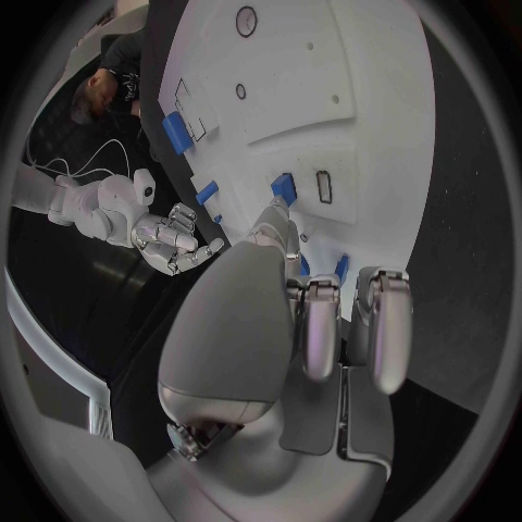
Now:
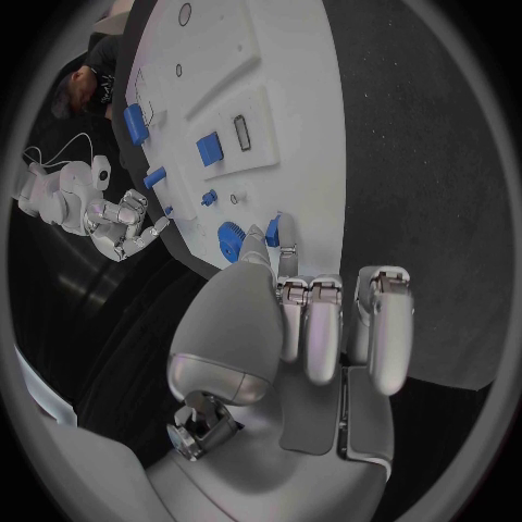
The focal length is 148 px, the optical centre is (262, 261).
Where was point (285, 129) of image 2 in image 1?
[368, 196]
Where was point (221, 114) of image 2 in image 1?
[301, 161]
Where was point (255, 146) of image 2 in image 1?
[336, 203]
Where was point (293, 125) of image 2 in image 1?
[376, 195]
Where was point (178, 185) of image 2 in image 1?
[233, 201]
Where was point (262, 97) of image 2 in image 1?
[353, 162]
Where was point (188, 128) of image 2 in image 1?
[249, 153]
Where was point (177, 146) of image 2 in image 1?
[233, 164]
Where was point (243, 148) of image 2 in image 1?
[322, 199]
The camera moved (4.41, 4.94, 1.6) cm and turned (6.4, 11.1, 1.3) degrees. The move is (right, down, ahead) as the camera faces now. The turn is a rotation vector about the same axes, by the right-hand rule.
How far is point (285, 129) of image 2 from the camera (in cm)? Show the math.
Same point in image 1: (368, 196)
Lens distortion: too large to triangulate
Depth by eye ≈ 9.5 cm
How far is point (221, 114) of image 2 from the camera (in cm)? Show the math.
Same point in image 1: (301, 161)
Lens distortion: too large to triangulate
Depth by eye ≈ 10.4 cm
